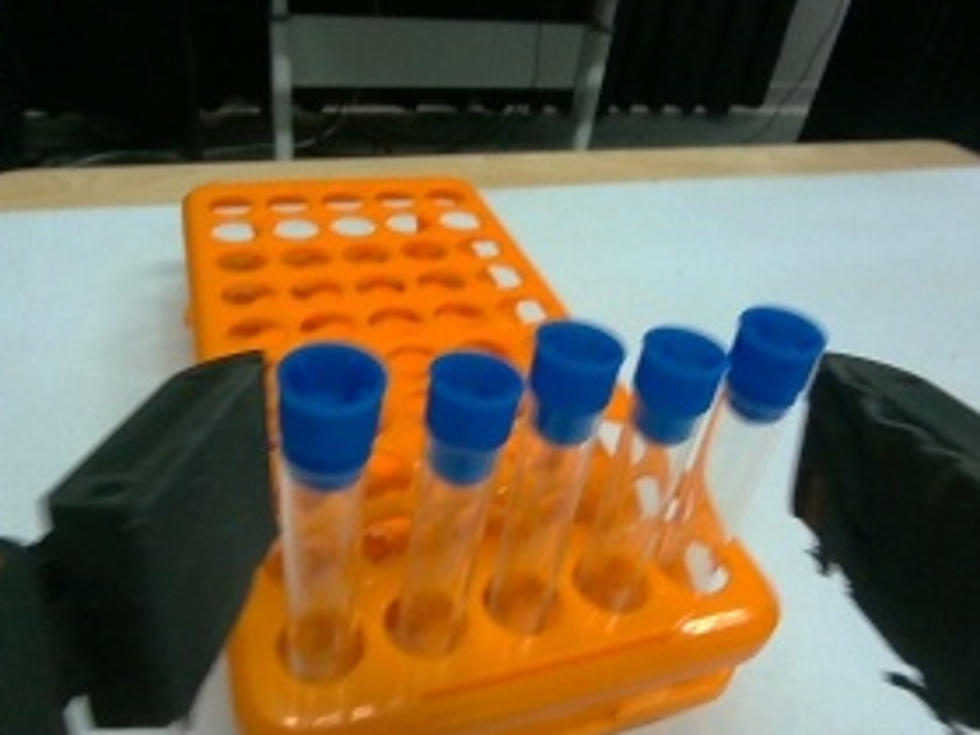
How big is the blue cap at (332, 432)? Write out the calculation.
Real span ~ 2.2 cm
Edge pixels: (332, 344), (332, 488)
Span in the image = 488 - 344 = 144 px
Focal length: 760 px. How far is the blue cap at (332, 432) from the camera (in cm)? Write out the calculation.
Depth = focal length * real span / span in the image = 760 * 2.2 / 144 = 11.6 cm
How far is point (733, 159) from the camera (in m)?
0.605
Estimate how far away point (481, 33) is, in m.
1.775
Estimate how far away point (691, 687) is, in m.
0.190
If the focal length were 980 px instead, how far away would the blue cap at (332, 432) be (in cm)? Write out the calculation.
Depth = focal length * real span / span in the image = 980 * 2.2 / 144 = 15.0 cm
